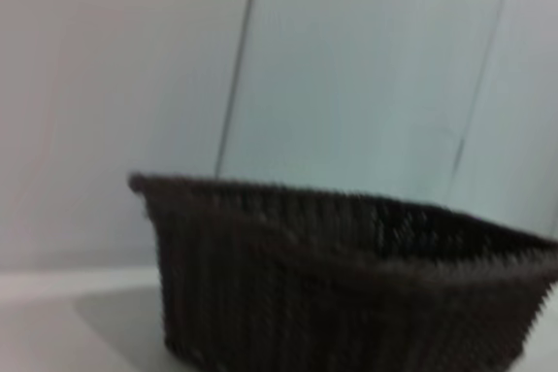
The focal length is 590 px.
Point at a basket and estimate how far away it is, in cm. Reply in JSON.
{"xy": [352, 314], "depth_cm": 24.2}
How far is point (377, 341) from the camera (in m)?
0.250
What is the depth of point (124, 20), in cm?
38.2
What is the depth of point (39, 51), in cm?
35.3
